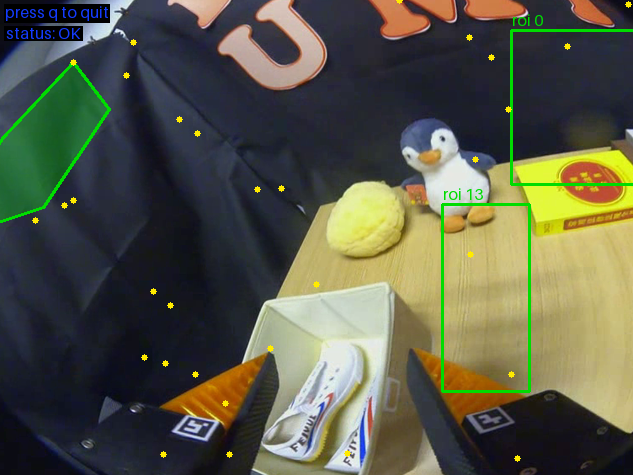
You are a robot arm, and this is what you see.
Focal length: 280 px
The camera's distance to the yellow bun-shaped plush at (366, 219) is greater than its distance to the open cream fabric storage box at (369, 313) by 7.3 inches.
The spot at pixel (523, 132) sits 20.6 inches from the camera.
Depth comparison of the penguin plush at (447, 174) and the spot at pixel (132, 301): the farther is the spot at pixel (132, 301).
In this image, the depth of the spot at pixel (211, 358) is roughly 38.3 inches.
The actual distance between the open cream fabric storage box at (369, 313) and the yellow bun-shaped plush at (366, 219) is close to 9.7 inches.
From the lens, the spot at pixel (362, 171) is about 37.6 inches away.
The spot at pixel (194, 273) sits 39.5 inches from the camera.
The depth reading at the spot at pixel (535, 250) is 13.8 inches.
